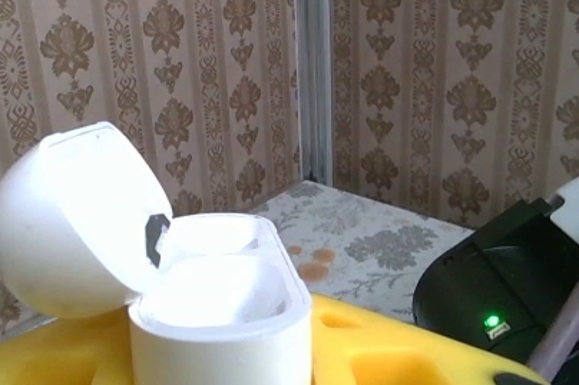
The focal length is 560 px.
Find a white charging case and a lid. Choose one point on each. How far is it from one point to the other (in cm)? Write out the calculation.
White charging case: pixel (211, 285), depth ~ 7.5 cm
Lid: pixel (70, 212), depth ~ 5.7 cm
Gap in the image plane ~ 1.9 cm
Depth gap = 7.5 - 5.7 = 1.8 cm
Total distance = sqrt(gap in the image plane**2 + depth gap**2) = sqrt(1.9**2 + 1.8**2) = 2.6 cm
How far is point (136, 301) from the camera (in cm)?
6.3
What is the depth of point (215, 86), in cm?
81.4
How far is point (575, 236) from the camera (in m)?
0.182
